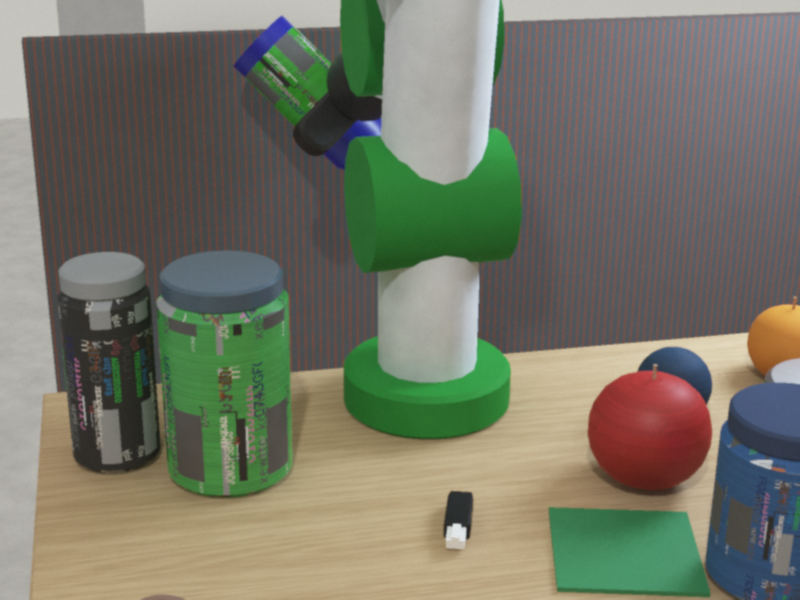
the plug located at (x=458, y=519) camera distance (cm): 83
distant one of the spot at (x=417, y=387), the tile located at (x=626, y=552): spot at (x=417, y=387)
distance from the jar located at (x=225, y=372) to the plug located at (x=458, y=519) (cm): 17
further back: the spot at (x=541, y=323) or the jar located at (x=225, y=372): spot at (x=541, y=323)
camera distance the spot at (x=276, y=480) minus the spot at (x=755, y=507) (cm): 14
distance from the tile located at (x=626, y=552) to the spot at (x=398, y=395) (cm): 21
